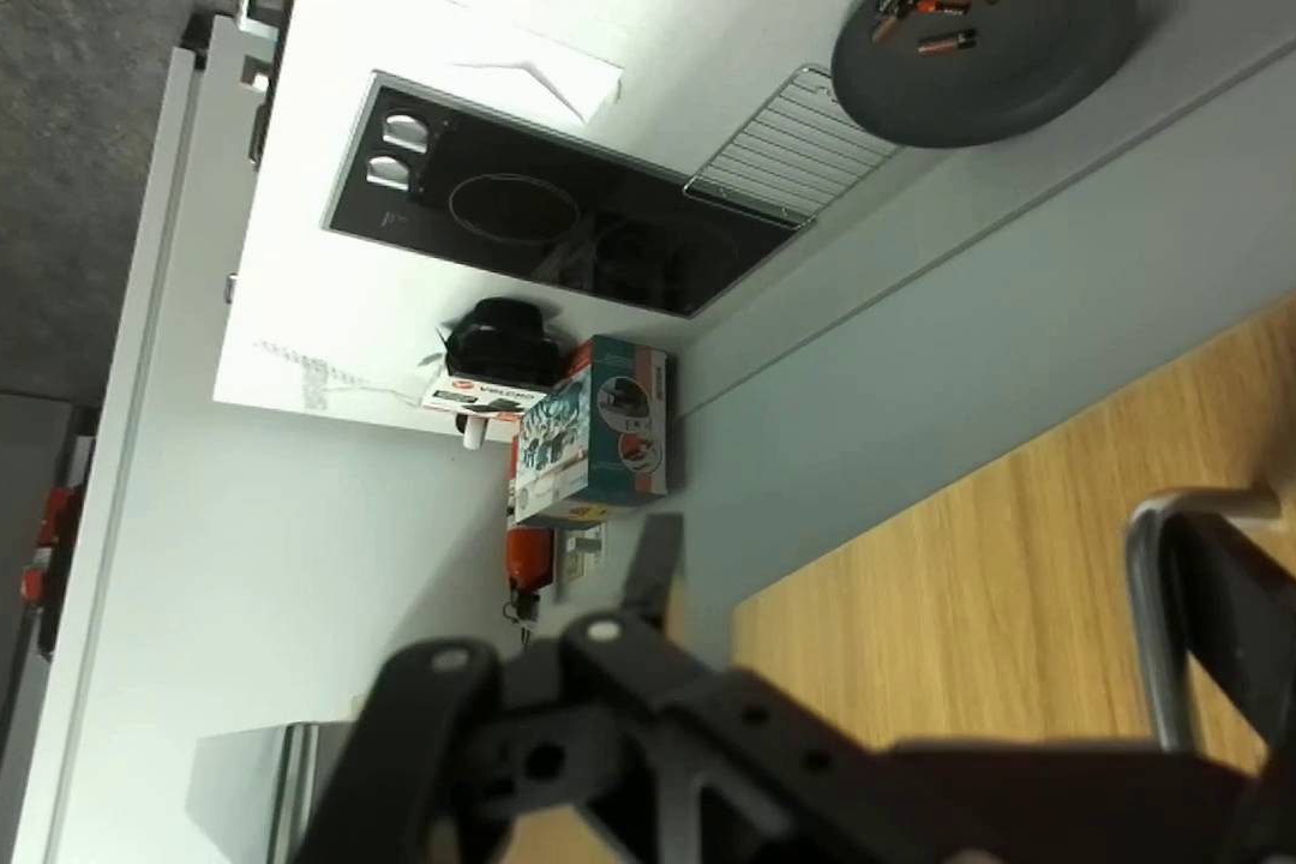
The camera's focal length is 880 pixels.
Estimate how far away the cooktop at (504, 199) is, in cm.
105.8
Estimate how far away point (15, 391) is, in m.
3.89
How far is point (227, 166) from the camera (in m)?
1.80
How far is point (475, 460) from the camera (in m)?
1.80
